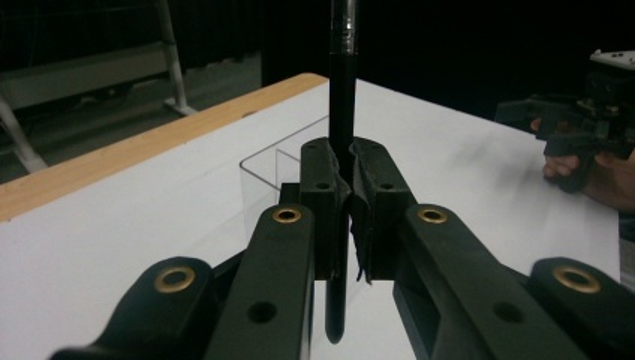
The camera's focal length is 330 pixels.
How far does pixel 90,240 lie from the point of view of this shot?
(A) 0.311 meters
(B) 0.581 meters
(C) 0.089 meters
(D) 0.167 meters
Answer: (A)
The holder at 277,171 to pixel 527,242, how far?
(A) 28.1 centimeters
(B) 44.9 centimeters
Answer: (A)
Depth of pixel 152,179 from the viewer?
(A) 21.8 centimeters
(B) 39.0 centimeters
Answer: (B)
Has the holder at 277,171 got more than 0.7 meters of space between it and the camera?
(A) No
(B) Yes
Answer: (A)
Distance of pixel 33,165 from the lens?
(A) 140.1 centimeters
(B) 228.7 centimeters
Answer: (A)
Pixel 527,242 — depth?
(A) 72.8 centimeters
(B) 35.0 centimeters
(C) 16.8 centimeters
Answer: (B)
